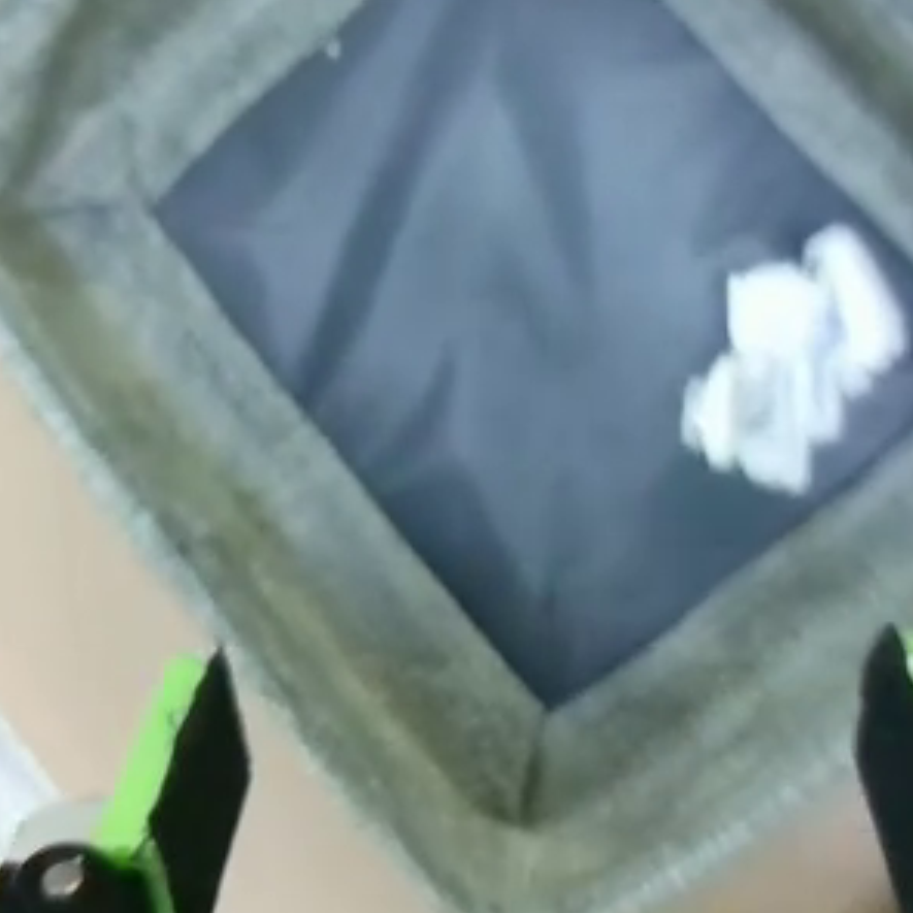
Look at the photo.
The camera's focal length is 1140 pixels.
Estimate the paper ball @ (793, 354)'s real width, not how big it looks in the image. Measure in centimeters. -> 4.3 centimeters
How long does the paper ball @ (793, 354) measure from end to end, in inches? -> 2.9 inches
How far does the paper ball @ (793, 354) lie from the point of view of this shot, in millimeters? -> 304 millimeters
